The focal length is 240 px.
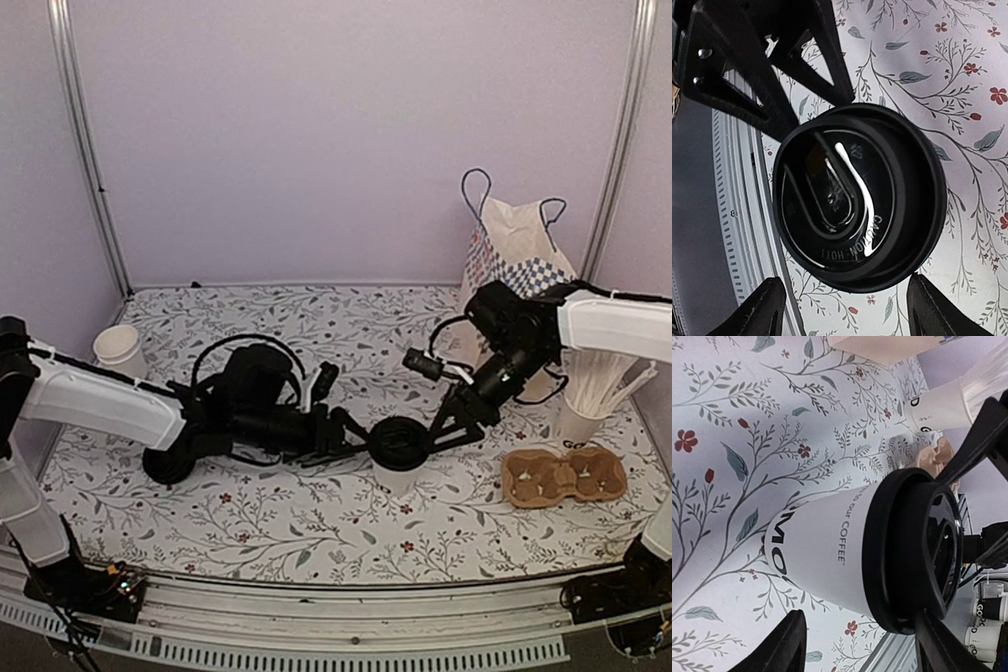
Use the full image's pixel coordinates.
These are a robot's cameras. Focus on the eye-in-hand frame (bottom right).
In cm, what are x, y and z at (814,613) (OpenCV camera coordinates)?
(-2.4, 9.8, 19.9)

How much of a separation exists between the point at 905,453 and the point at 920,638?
0.314 metres

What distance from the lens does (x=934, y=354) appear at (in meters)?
0.488

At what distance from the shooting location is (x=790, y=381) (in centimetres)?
20.2

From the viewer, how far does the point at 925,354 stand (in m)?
0.499

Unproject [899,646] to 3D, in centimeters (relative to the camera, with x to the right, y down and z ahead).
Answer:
(8.2, 20.8, 29.5)

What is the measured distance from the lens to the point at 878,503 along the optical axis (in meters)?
0.097

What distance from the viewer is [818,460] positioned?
222 millimetres

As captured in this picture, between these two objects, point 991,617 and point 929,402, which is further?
point 991,617

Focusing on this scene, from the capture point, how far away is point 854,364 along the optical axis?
0.283m

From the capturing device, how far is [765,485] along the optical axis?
0.178 m

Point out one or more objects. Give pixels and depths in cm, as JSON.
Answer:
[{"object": "cup", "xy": [820, 546], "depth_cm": 11.6}]

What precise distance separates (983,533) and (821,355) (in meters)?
0.426

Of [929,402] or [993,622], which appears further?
[993,622]

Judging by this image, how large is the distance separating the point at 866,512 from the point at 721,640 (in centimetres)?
13.6

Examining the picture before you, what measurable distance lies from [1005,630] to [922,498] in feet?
2.341

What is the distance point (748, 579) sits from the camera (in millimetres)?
159

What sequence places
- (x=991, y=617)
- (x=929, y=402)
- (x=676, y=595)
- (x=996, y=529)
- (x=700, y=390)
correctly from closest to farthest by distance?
(x=676, y=595) → (x=700, y=390) → (x=929, y=402) → (x=996, y=529) → (x=991, y=617)
